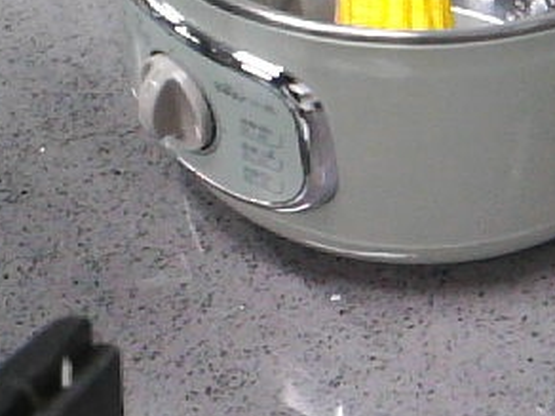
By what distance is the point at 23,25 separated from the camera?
1.729ft

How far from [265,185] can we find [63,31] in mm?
225

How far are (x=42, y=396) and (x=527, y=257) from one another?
319mm

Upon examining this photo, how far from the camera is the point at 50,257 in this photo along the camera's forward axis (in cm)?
41.9

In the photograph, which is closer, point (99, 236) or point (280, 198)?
point (280, 198)

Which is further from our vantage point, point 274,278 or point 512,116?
point 274,278

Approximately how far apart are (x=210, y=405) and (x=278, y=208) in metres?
0.078

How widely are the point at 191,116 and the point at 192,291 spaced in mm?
88

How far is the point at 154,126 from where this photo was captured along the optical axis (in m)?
0.350

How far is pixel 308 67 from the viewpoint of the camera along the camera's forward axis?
0.302 m

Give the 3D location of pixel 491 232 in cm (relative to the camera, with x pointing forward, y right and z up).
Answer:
(35.0, 8.1, -1.0)

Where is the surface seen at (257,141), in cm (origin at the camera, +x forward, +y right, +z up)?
(33.1, -0.7, 2.3)

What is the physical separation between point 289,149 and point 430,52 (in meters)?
0.065

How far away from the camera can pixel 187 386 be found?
1.213ft

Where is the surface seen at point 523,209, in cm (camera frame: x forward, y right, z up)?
(34.4, 9.2, -0.1)

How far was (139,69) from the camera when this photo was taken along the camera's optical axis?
0.366 m

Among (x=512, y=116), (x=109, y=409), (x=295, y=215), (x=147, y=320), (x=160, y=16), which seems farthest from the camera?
(x=147, y=320)

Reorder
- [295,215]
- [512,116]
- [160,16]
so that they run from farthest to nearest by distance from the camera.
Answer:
[295,215] → [160,16] → [512,116]

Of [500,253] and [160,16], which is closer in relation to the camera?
[160,16]

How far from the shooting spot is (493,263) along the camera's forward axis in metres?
0.391

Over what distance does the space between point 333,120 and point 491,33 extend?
0.063 metres

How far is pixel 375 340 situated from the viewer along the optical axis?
0.373m

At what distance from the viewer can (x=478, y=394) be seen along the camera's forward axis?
0.354m
